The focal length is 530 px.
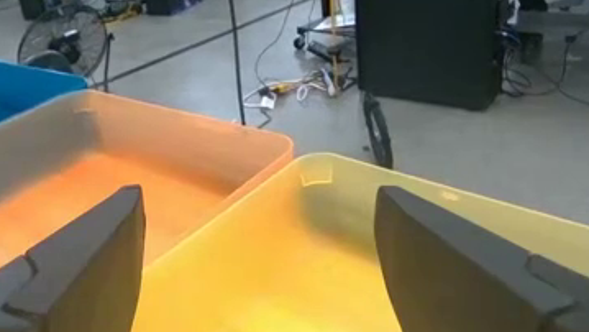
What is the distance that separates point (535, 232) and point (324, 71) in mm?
2708

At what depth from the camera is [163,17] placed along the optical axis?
15.323ft

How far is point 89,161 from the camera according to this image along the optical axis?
0.487 meters

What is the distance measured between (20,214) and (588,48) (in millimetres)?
3115

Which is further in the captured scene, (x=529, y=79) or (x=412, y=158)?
(x=529, y=79)

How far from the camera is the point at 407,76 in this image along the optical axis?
2497mm

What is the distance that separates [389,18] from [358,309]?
7.388ft

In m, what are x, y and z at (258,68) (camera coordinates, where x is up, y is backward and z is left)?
(0.591, -3.183, 0.225)

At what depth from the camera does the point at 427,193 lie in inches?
12.20

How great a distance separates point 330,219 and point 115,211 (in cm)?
28.2

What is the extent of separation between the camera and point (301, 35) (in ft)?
11.009

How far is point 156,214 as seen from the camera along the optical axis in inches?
16.23

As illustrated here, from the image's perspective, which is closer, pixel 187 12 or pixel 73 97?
pixel 73 97

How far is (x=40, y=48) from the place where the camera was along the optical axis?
2.748 m

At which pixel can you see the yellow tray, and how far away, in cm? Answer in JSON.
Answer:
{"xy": [292, 296], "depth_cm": 33.0}

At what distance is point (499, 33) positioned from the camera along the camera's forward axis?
2301mm

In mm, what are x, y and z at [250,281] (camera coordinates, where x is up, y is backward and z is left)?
(-70, -332, 28)

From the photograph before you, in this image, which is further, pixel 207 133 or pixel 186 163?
pixel 186 163
